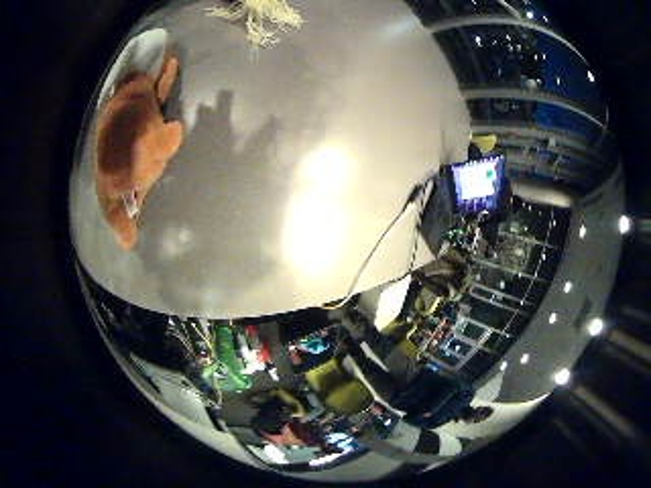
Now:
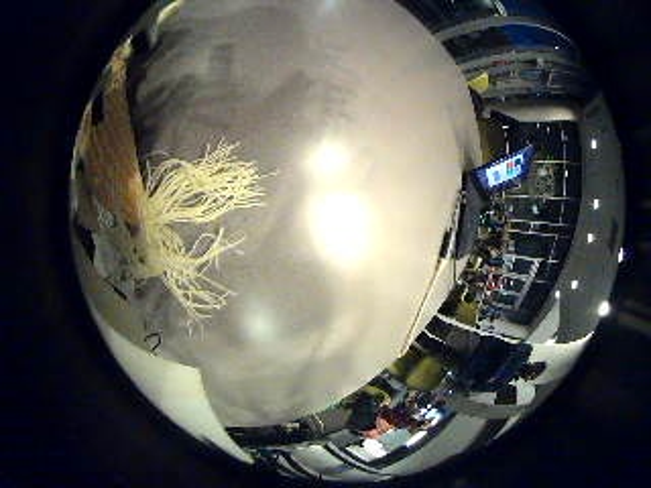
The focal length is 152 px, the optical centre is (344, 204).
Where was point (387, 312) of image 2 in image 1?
[356, 188]
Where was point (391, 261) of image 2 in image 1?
[373, 141]
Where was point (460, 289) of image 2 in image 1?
[406, 327]
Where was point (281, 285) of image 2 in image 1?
[315, 79]
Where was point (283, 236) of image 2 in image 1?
[331, 66]
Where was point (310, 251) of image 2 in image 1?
[337, 81]
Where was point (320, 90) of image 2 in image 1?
[369, 45]
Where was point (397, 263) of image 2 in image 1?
[376, 150]
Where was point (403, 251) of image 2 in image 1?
[382, 147]
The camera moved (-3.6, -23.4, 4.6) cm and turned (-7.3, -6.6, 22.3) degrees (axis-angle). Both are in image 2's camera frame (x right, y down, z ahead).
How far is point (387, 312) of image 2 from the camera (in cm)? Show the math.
In image 1: (356, 188)
Lens distortion: too large to triangulate
Depth ≈ 19.7 cm
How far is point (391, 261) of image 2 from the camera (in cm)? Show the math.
In image 1: (373, 141)
Lens distortion: small
Without the rotation = (373, 141) rotated by (7.3, 6.6, -22.3) degrees = (361, 105)
Parallax in y = 105 - 261 = -156 px
Pixels from centre = 105 - 204 = -99 px
Depth = (focal length · move down - pixels from centre · move ahead) / parallax = (152 · (-23.4) - (-99) · 4.6) / (-156) = (-3556.8 - (-455.4)) / (-156) = -3101.4 / (-156) = 19.9 cm
